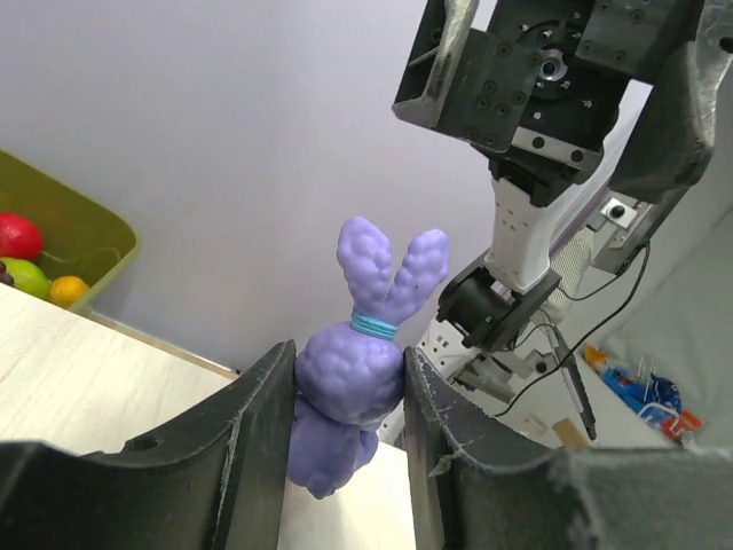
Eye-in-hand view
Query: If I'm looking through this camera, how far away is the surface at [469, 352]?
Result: 0.550 metres
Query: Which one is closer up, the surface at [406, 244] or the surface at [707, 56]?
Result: The surface at [707, 56]
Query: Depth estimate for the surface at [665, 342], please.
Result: 2.541 metres
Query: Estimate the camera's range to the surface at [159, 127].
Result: 0.655 metres
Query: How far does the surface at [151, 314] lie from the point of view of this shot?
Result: 0.771 metres
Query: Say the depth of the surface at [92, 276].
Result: 0.636 metres
